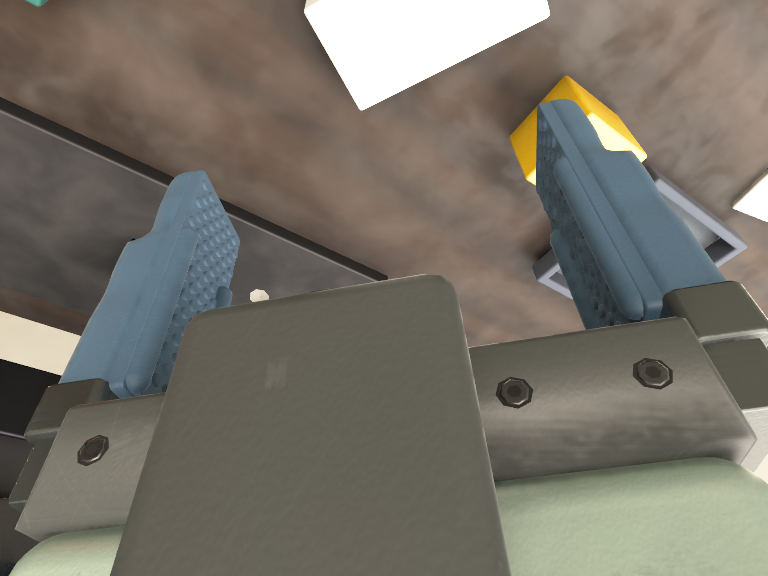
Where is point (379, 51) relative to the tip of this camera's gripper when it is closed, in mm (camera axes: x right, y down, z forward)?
(0, -91, 115)

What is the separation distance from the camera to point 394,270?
420 millimetres

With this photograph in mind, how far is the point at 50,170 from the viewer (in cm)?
32.9

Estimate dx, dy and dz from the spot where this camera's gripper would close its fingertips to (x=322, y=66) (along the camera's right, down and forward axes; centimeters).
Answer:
(-3.3, -9.7, 14.7)

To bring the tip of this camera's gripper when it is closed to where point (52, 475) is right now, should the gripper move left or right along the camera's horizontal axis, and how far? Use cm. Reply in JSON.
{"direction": "left", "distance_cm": 4.5}

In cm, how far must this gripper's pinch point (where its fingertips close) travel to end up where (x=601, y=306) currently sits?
7.6

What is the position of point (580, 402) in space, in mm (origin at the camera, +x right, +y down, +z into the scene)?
(25, 15, 66)

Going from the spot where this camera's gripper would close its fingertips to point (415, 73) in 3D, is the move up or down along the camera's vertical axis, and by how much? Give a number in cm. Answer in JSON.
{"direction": "up", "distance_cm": 8.3}

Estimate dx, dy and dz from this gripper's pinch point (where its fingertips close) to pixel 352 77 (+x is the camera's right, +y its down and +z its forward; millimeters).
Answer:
(-14, -81, 124)

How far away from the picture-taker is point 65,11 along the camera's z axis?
27.6 centimetres

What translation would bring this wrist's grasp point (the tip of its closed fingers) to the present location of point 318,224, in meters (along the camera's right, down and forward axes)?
(-0.046, -0.014, 0.229)

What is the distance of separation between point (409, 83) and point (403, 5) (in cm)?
3.9

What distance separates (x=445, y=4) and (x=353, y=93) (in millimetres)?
65

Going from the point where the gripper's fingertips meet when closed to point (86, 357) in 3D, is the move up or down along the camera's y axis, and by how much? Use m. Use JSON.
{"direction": "down", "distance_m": 0.047}

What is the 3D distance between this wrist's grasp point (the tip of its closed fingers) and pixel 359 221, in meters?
0.230

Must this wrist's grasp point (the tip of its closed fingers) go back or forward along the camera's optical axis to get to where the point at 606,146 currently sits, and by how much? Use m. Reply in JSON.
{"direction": "forward", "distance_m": 0.135}

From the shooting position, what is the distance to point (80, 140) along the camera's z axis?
0.321m

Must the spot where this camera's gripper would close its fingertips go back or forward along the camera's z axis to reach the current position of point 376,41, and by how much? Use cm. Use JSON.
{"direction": "forward", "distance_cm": 11.1}

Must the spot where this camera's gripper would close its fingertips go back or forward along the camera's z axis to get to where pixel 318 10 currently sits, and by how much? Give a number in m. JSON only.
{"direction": "forward", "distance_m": 0.100}

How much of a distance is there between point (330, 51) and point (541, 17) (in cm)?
10.9
